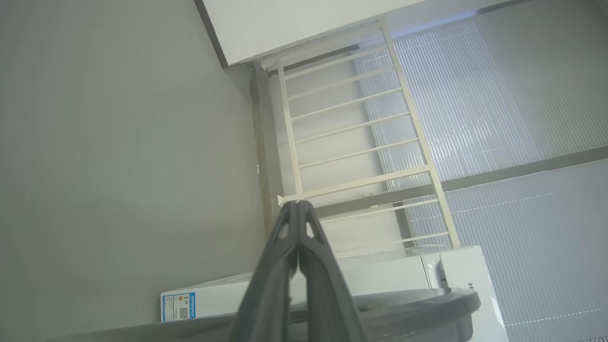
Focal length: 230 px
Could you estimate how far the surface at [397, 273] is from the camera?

461 millimeters

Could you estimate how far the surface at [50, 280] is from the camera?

400 millimeters

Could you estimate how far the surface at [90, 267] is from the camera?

473 millimeters

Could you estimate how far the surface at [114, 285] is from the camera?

510 millimeters

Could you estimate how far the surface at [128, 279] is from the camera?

544 millimeters

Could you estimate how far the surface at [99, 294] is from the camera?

475 millimeters

